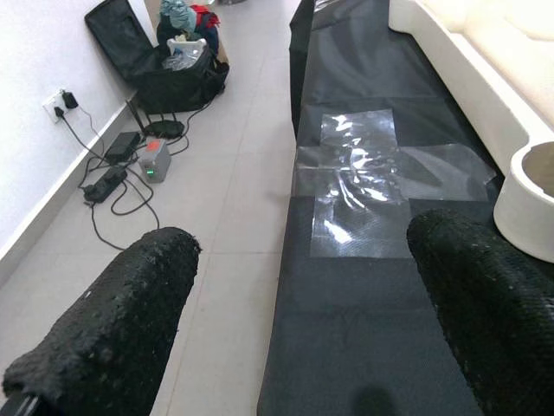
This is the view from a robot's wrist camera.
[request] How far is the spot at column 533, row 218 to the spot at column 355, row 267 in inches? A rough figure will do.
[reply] 4 inches
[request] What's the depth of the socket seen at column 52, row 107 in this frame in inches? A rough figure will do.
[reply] 53 inches
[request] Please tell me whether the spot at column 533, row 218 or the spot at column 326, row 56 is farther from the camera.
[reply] the spot at column 326, row 56
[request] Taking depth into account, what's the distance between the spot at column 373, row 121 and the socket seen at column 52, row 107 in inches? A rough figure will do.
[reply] 56 inches
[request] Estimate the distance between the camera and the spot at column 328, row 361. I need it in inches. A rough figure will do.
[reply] 8 inches
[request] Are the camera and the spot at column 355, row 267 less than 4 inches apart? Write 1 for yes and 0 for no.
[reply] 0
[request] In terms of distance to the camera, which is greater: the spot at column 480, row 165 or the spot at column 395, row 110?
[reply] the spot at column 395, row 110
